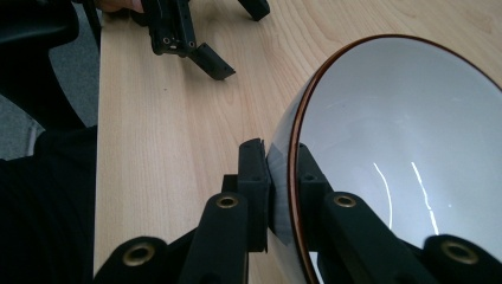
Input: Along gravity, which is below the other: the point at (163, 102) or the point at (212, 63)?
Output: the point at (163, 102)
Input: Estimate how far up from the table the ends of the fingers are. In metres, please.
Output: 0.099 m
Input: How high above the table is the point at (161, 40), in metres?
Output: 0.058 m
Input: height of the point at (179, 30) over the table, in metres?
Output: 0.054 m
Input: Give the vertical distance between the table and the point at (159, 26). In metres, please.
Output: 0.064 m
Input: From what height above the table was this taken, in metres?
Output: 0.204 m
